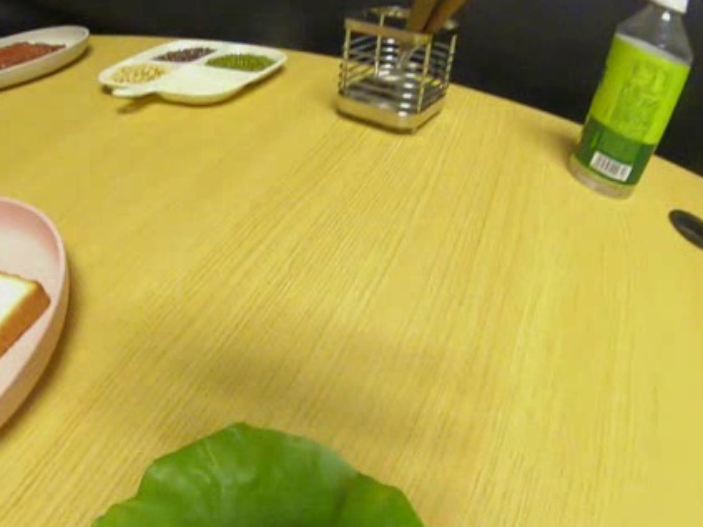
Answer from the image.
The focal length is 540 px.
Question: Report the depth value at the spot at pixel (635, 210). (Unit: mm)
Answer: About 410 millimeters.

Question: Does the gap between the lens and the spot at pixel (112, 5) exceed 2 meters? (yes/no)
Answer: No.

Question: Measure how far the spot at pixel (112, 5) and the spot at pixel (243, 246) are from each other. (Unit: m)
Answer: About 0.602 meters.

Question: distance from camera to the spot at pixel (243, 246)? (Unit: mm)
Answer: About 315 millimeters.

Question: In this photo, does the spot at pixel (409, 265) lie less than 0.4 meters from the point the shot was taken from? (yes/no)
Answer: Yes.

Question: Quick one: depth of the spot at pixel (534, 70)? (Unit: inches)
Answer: About 23.0 inches.

